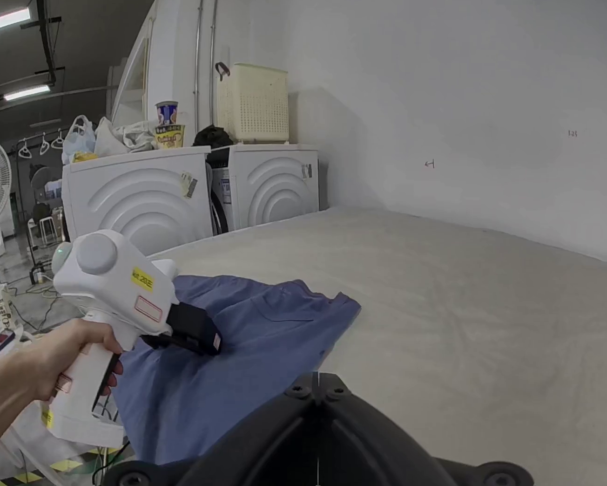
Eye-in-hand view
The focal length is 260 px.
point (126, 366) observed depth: 296 millimeters
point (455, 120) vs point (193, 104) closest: point (455, 120)
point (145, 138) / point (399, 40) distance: 1263 millimeters
